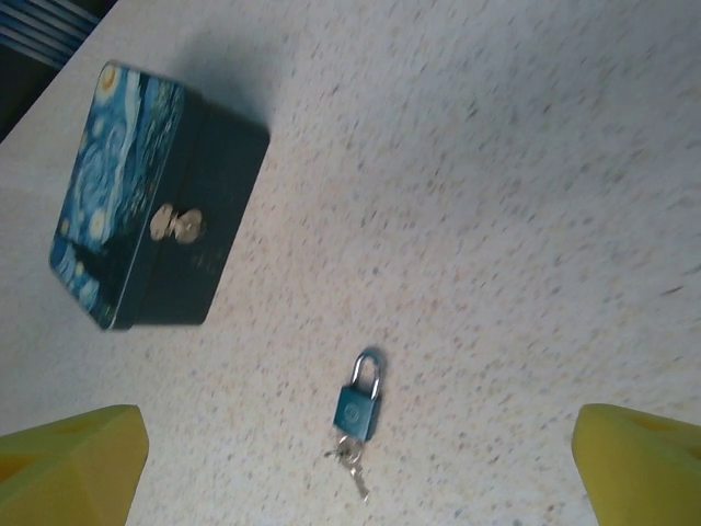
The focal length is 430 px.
Aligning the fingers with the small thin metal key located at x=351, y=466, as seen in the wrist camera, takes a vertical move of 0.144 m down.
Measured left/right from the fingertips, the brassy clasp located at x=176, y=223 sits 0.120 m left.
Only counting the approach direction, the small thin metal key located at x=351, y=466 is forward of the fingertip plane by 0.105 m.
The camera is separated from the tiny blue-grey metal padlock located at x=356, y=409 by 0.245 m.
